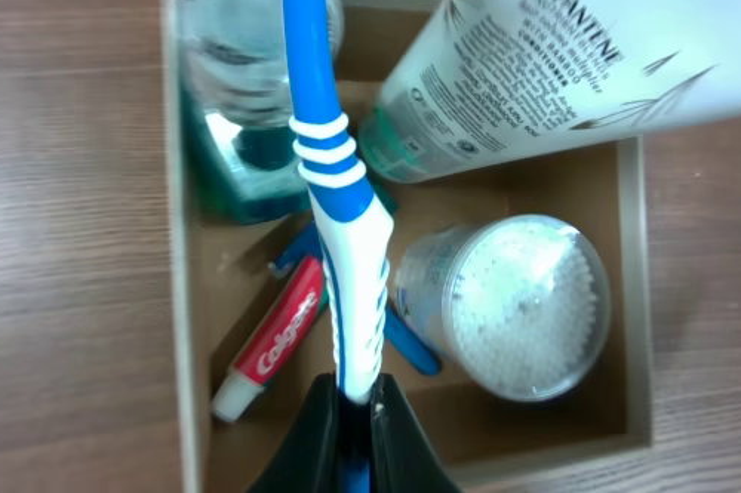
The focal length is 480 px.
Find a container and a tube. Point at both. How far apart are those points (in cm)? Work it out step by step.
Container: pixel (501, 283), depth ≈ 20.8 cm
Tube: pixel (577, 54), depth ≈ 11.8 cm
Difference in the image plane ≈ 6.7 cm
Depth difference = 20.8 − 11.8 = 9.0 cm
Straight-line distance = √(difference in the image plane² + depth difference²) = √(6.7² + 9.0²) = 11.2 cm
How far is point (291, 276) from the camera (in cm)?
25.2
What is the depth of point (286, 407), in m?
0.261
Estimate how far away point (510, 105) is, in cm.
14.2
